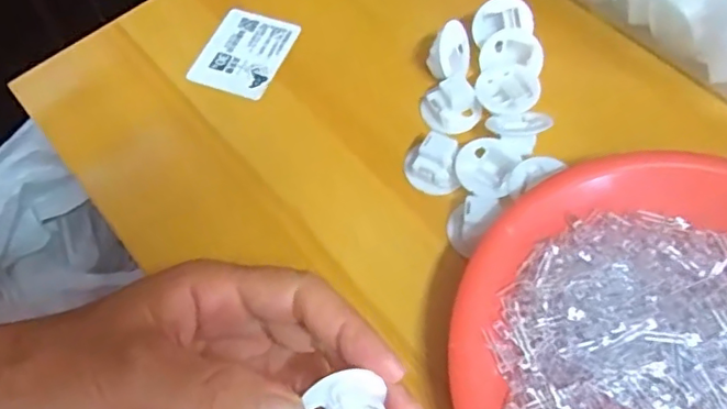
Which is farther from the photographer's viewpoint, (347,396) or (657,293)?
(657,293)

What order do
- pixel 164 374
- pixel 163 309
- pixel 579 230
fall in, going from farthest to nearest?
pixel 579 230 > pixel 163 309 > pixel 164 374

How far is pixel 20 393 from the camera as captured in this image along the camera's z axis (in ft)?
0.749

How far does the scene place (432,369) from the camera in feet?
0.962

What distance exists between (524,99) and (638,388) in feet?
0.550

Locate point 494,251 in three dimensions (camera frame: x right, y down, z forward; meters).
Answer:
(0.059, 0.021, 0.291)

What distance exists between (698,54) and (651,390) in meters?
0.187

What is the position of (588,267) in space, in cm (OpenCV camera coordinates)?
(10.0, 2.8, 28.9)

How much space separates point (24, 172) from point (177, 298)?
439mm

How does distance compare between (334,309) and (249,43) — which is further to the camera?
(249,43)

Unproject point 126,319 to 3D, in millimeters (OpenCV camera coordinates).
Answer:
(-83, 40, 228)

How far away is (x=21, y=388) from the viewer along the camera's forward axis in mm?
228

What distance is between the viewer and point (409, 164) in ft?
1.117

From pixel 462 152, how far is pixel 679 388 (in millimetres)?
144

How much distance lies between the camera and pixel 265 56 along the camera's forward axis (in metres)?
0.389

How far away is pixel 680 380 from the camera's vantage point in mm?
263

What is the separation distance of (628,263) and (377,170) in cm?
13.2

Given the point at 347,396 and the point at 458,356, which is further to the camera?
the point at 458,356

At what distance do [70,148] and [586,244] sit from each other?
0.926 feet

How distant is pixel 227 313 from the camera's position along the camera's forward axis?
0.239m

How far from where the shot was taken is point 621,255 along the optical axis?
29.4 cm

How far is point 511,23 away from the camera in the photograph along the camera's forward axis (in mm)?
364

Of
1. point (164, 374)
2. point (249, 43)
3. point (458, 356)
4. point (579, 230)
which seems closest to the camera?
point (164, 374)
